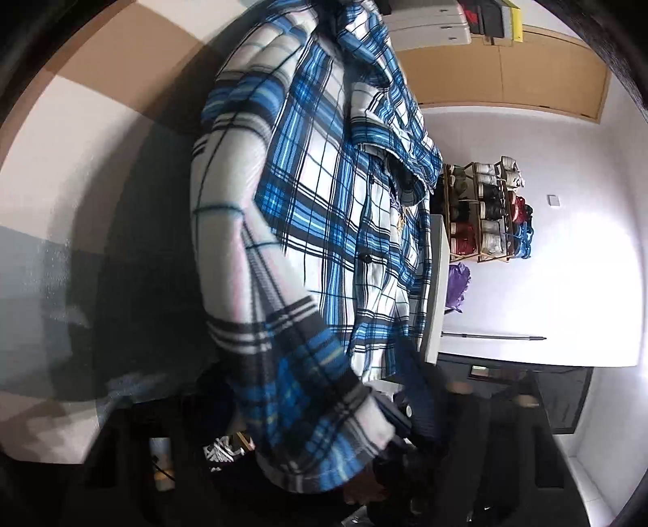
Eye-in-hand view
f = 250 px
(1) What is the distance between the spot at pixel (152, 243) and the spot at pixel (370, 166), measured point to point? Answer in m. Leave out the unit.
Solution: 0.25
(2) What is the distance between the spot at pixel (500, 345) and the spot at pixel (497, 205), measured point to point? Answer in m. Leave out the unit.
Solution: 0.90
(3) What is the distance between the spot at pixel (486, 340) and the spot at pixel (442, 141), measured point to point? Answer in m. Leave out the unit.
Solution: 1.71
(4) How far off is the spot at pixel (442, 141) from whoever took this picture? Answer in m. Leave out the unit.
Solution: 1.84
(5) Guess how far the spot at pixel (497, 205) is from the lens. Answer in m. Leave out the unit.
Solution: 1.27
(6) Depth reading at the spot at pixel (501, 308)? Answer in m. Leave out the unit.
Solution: 1.32
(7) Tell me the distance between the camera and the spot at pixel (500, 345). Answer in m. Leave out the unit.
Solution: 1.29
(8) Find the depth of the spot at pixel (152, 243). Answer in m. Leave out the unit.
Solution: 0.10
